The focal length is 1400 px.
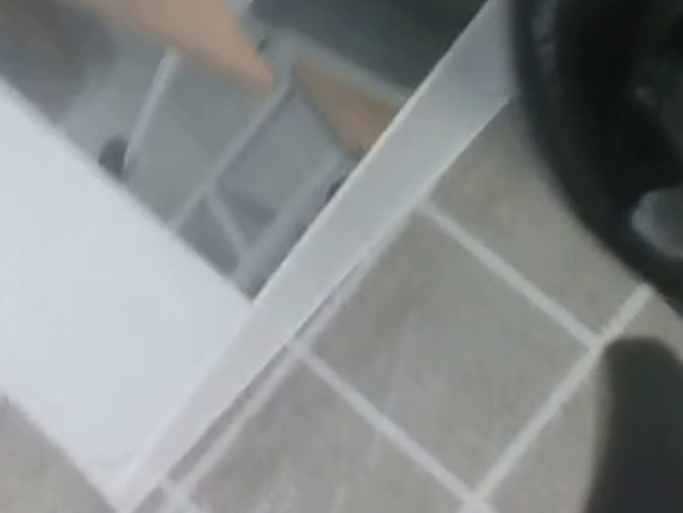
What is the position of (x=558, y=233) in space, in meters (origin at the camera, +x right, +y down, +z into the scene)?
(0.043, -0.005, 0.274)

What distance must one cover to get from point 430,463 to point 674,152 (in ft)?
0.292

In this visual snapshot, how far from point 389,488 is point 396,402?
0.054 ft

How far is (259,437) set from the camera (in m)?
0.286

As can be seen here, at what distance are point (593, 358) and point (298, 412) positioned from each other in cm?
6.0

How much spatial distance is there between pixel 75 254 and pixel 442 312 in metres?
0.075

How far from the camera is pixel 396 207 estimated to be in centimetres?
28.1

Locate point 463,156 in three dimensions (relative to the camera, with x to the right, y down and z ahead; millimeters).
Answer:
(25, -20, 281)

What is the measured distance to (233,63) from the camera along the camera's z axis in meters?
0.281

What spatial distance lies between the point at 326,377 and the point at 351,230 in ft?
0.099

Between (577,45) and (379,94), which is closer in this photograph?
(577,45)

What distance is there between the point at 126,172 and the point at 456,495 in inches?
3.61

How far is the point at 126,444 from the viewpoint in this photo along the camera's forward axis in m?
0.279

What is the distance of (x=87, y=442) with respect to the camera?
281 millimetres

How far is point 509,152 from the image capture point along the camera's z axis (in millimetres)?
278

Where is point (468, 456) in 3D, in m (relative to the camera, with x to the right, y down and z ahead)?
(0.024, 0.039, 0.273)

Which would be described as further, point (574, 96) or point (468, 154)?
point (468, 154)

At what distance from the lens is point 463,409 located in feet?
0.900

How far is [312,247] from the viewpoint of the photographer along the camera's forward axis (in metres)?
0.275

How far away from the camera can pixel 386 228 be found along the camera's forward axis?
0.282 metres

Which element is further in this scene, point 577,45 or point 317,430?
point 317,430
